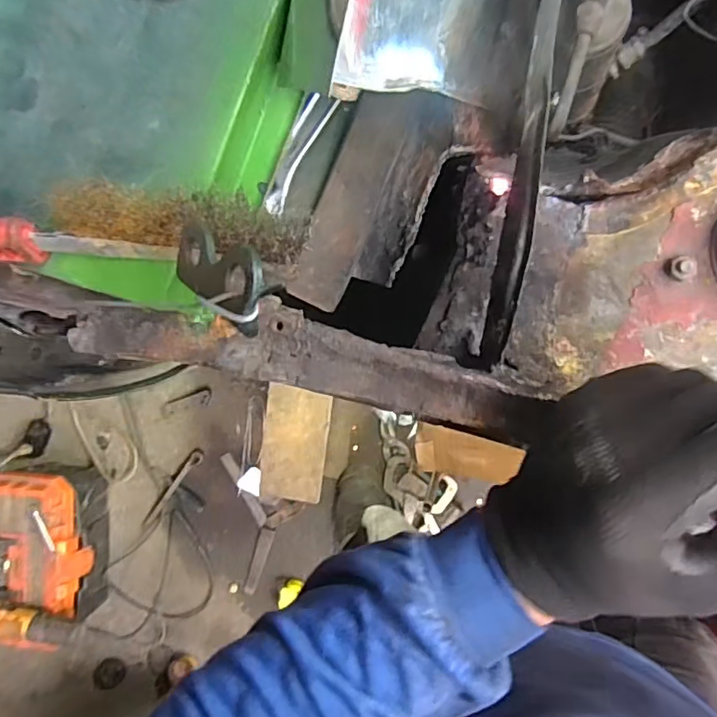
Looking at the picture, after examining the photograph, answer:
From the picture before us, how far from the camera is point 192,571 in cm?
145.2

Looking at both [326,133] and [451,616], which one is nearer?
[451,616]

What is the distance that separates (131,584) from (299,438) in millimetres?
718

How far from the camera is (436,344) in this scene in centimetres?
37.8

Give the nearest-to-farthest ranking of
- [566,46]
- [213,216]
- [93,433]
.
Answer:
1. [213,216]
2. [566,46]
3. [93,433]

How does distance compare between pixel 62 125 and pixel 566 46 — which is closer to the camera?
pixel 62 125

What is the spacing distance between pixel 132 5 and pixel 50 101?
2.44 inches

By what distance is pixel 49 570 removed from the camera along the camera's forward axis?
127.3cm

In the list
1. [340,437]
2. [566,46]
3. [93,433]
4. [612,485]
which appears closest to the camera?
[612,485]

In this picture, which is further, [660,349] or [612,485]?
[660,349]

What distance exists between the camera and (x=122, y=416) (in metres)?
1.443

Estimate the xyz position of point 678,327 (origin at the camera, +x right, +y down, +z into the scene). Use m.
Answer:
(0.194, -0.019, 0.329)

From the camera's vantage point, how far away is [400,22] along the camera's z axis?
0.308 m

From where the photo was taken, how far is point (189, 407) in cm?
141.1

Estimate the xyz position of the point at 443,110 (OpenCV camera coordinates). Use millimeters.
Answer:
(61, -171, 389)

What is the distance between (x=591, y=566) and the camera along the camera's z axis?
0.220 meters

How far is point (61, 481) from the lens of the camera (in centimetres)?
131.4

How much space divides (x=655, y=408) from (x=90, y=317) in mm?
300

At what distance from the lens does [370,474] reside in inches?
51.67

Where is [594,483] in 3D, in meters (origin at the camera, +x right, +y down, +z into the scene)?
(0.092, 0.048, 0.212)

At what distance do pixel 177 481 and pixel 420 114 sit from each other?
1215 millimetres

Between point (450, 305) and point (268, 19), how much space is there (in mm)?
195

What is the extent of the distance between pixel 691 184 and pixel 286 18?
24.4cm
